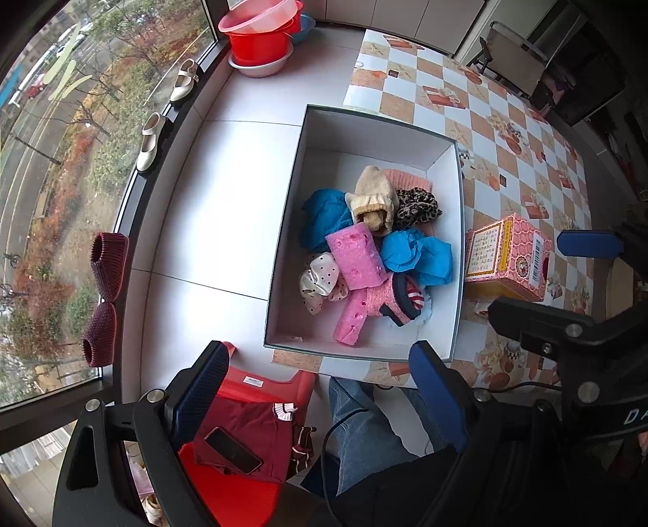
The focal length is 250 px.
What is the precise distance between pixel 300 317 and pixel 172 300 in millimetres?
757

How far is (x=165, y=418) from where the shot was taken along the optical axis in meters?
0.064

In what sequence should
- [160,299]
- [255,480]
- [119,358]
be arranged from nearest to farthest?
[255,480] → [119,358] → [160,299]

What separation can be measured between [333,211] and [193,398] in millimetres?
250

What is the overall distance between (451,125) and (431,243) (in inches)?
11.95

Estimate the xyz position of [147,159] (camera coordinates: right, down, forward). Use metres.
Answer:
(-0.602, -0.413, 0.653)

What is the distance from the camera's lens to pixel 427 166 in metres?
0.336

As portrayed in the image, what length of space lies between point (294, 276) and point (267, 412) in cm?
40.2

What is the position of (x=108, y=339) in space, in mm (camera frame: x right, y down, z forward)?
(-720, 216, 608)

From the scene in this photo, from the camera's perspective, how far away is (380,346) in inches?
12.31

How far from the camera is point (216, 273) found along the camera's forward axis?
86.1 centimetres

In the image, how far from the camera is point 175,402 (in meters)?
0.068

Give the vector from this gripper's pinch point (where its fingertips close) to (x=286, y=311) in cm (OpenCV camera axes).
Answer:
(-4.0, 1.1, 19.0)

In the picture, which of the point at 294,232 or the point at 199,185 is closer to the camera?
the point at 294,232

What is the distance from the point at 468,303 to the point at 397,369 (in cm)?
15.4

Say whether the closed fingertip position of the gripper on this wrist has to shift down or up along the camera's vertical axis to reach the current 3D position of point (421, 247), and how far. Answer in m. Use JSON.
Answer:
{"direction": "up", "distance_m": 0.065}

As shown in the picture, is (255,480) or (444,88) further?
(255,480)

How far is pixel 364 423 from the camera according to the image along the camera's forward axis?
43.0cm

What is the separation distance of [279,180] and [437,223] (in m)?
0.726

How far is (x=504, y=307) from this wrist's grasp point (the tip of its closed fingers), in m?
0.095

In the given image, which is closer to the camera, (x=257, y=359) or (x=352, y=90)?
(x=352, y=90)

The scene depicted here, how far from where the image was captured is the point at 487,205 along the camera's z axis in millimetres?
354

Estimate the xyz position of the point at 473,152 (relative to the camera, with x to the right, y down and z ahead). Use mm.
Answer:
(294, -235, 361)

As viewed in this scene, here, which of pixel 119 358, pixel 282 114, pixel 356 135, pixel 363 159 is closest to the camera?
pixel 356 135

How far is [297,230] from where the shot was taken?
331mm

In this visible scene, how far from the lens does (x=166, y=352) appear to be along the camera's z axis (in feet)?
2.732

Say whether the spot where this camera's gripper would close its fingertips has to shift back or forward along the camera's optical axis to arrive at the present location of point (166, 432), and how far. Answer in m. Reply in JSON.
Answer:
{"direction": "back", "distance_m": 0.073}
